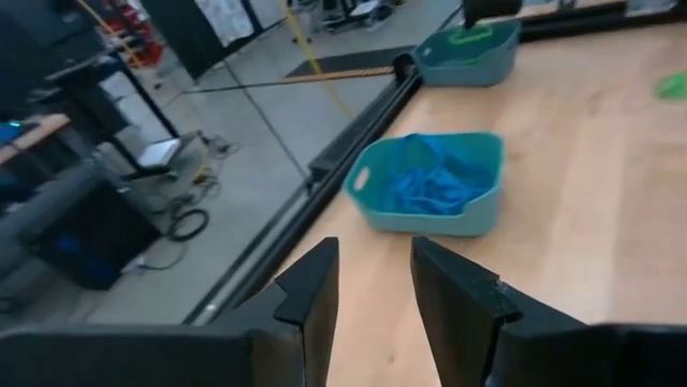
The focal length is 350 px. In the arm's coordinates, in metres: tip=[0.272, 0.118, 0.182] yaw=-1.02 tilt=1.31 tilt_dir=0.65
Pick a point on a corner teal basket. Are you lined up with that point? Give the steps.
Corner teal basket: pixel (478, 145)
Spot straight below the gripper: below the image
Gap right in the image: about 0.089 m
Gap up in the image: about 0.248 m
Image right, in the arm's axes = (cos(yaw), sin(yaw)) = (cos(-1.02), sin(-1.02)) = (0.523, -0.852)
Image up, in the arm's axes = (-sin(yaw), cos(yaw)) = (0.852, 0.523)
Move = gap right * image right + gap up * image up = 0.089 * (0.523, -0.852) + 0.248 * (0.852, 0.523) = (0.258, 0.054) m
Goal = tip + move = (0.272, 0.118) + (0.258, 0.054) = (0.530, 0.172) m
Length of the move = sqrt(0.258^2 + 0.054^2) = 0.264 m
Lined up (within 0.02 m)? 0.264 >= 0.02, so no
